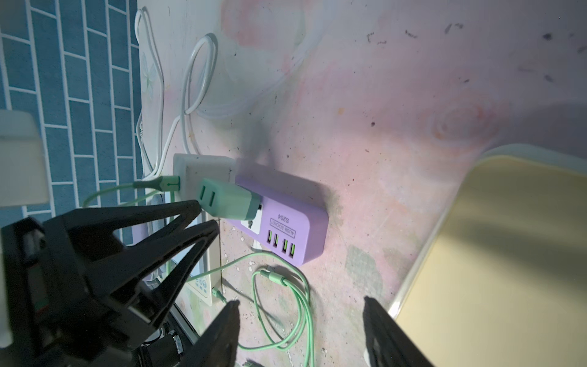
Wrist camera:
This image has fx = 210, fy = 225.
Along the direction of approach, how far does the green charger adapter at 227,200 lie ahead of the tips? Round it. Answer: about 10 cm
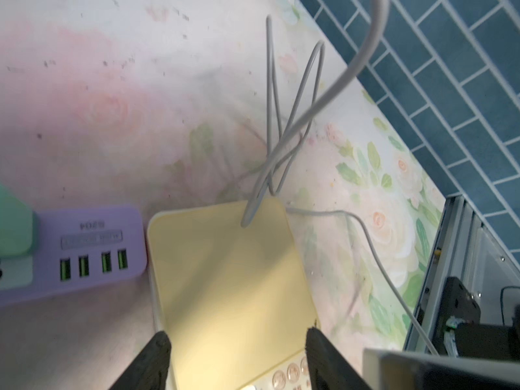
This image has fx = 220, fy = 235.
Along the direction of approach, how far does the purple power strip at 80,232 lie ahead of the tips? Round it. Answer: about 6 cm
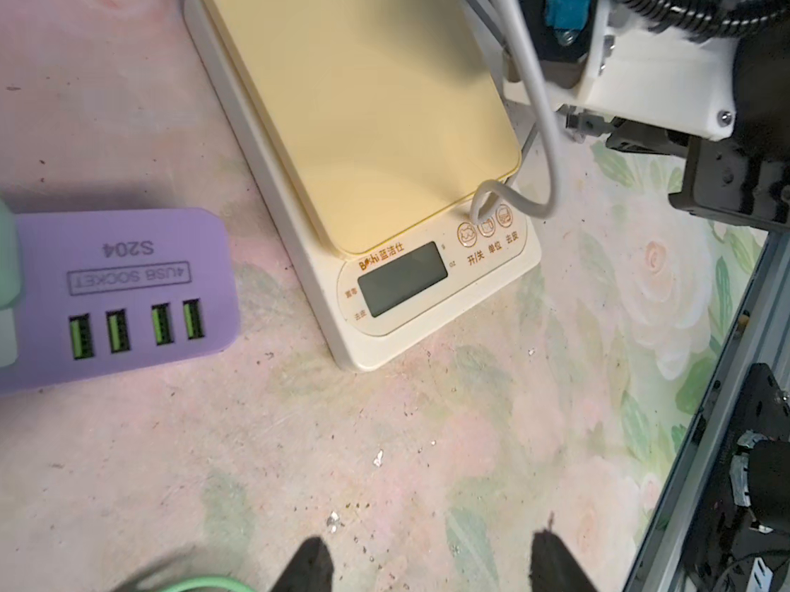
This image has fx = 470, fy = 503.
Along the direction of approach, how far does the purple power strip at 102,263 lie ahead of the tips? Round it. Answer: about 7 cm
